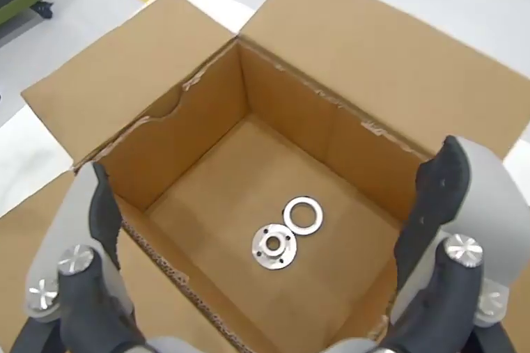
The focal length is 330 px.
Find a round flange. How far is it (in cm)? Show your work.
Pixel: (274, 246)
Endpoints: (274, 223), (274, 269)
Span in pixels = 269 − 223 = 46 px
Real span ≈ 5.7 cm
Depth = focal length × real span / span in pixels = 330 × 5.7 / 46 = 40.9 cm
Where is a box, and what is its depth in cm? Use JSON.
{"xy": [333, 90], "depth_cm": 35.1}
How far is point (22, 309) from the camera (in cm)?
25.2
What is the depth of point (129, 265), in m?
0.277
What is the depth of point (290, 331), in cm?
38.7
